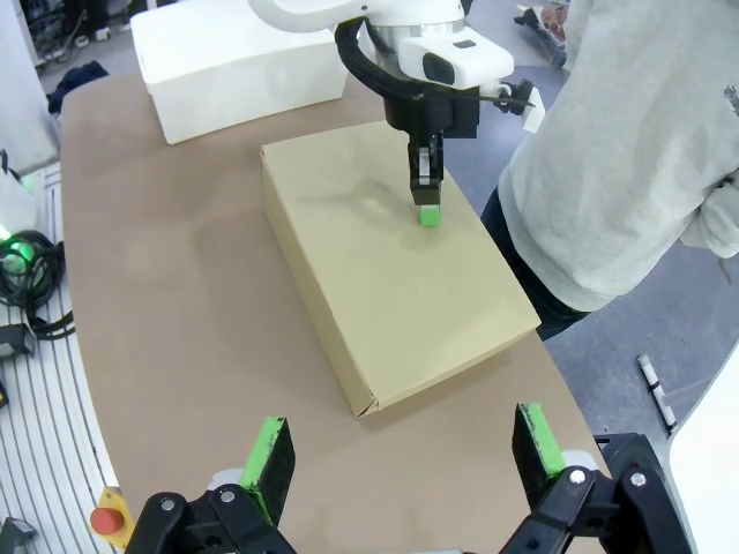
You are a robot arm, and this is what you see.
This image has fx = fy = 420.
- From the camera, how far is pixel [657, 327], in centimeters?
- Estimated at 171.6 cm.
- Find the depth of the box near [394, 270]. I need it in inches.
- About 17.4 in from the camera.
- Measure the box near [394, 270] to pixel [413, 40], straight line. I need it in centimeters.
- I'd say 23.3 cm.
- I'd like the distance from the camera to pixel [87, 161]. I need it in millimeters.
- Somewhere near 582 mm.
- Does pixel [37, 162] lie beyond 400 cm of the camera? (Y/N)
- N
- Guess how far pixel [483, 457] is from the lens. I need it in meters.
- Somewhere near 0.490 m.
